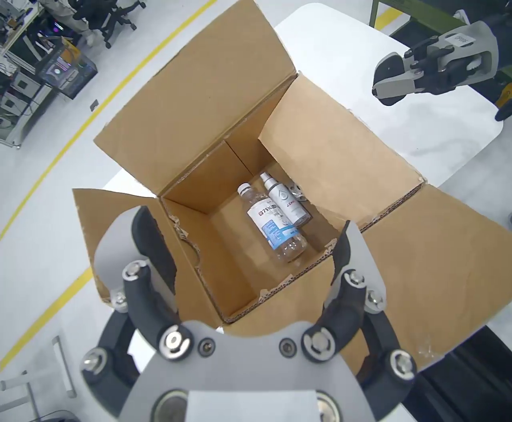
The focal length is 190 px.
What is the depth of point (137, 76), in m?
1.780
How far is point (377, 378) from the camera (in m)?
0.060
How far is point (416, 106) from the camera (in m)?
0.366
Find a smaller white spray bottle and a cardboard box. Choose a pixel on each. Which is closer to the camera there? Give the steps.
Smaller white spray bottle: at (285, 202), depth ≈ 37.3 cm
Cardboard box: at (200, 99), depth ≈ 28.7 cm
Compare the depths: 28.7 < 37.3
Closer: cardboard box
